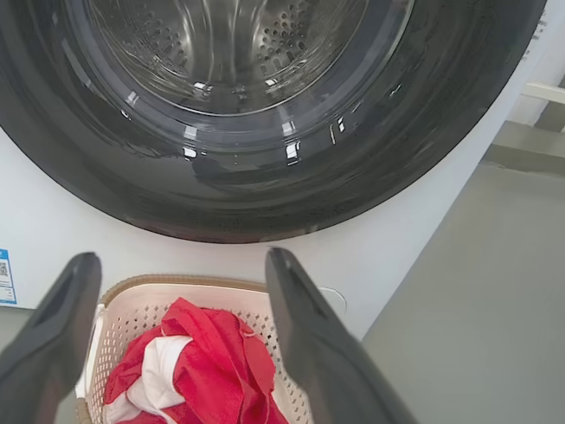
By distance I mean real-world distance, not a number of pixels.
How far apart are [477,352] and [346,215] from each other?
51.3cm

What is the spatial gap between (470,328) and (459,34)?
2.123ft

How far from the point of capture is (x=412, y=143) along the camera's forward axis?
0.464m

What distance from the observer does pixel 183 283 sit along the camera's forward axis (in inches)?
20.70

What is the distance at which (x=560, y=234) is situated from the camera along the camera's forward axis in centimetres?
138.7

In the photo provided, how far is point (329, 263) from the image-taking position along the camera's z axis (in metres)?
0.566

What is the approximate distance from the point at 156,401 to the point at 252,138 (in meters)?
0.327

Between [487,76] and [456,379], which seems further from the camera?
[456,379]

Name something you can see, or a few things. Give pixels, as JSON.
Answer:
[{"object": "drum", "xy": [284, 34]}]

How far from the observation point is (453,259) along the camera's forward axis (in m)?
1.063

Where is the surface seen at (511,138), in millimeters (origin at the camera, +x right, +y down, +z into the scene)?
(761, -249, 1563)

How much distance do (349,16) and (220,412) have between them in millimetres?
440

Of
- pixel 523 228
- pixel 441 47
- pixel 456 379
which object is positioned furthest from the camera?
pixel 523 228

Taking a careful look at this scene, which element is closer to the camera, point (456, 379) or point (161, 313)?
point (161, 313)

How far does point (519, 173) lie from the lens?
1.520 m

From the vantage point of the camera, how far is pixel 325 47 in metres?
0.435

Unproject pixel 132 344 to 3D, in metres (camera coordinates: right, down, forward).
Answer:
(-0.189, 0.171, 0.507)

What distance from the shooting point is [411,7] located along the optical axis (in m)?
0.408
